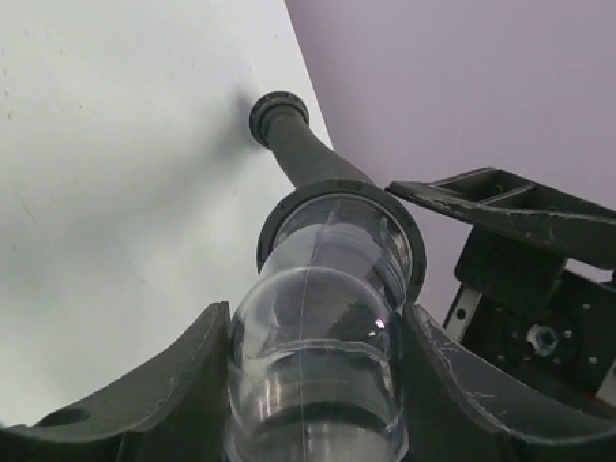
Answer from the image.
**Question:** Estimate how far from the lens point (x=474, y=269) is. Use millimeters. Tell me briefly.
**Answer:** Looks like 267 millimetres.

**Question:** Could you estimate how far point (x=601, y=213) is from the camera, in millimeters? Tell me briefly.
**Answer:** I'd estimate 225 millimetres.

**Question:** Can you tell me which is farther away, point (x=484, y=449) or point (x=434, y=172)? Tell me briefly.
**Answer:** Point (x=434, y=172).

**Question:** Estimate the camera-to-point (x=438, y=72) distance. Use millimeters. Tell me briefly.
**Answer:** Around 759 millimetres.

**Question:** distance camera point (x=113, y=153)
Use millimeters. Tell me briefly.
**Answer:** I'd say 439 millimetres.

